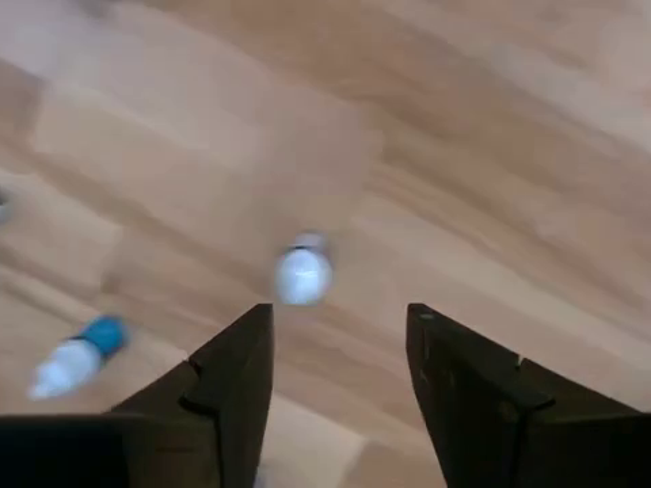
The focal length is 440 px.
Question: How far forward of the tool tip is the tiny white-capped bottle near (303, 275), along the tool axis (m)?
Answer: Something like 0.040 metres.

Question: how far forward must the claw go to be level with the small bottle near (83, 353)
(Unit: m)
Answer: Close to 0.056 metres.

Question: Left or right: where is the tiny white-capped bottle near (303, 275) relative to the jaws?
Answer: It's left for the tiny white-capped bottle near (303, 275).

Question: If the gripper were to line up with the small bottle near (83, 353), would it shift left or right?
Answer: From what I can see, left.

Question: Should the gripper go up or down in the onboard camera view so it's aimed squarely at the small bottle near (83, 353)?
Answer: Move down in the image.

